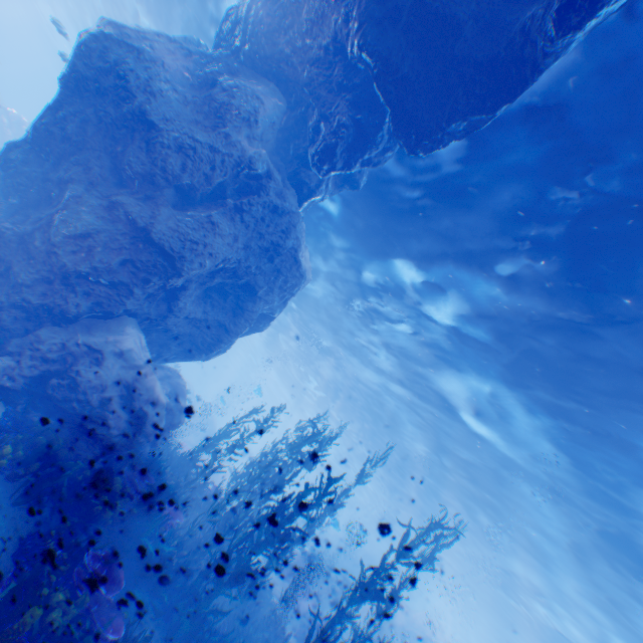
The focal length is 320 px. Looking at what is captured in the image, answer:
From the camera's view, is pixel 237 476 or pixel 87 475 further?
pixel 237 476

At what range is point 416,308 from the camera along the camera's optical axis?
14.1m

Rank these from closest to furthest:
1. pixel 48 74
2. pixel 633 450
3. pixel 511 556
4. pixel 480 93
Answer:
1. pixel 480 93
2. pixel 633 450
3. pixel 511 556
4. pixel 48 74

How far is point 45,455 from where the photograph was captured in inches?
276

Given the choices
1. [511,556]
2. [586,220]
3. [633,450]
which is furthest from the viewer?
[511,556]

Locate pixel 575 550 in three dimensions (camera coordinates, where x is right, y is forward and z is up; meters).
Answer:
(11.24, 14.24, -10.13)

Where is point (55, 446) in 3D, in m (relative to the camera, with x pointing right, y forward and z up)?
(-5.88, 7.11, -2.77)

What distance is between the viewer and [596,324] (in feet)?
28.1

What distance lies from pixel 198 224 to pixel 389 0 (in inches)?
269

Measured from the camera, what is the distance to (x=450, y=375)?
576 inches

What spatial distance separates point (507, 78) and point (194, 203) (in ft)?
27.6

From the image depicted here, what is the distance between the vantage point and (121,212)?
845cm

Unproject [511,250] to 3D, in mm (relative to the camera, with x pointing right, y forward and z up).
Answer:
(5515, 9312, 2052)

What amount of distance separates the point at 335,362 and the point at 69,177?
19738 mm

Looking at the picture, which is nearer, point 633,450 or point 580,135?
point 580,135

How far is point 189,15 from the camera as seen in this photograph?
1582 centimetres

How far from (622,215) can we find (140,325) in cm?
1305

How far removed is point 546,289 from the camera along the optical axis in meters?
9.13

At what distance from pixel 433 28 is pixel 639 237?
6.22 metres

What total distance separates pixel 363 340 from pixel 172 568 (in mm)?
13810

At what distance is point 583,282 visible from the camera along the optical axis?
8281 mm

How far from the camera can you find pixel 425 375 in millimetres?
16234

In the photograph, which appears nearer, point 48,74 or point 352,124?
point 352,124
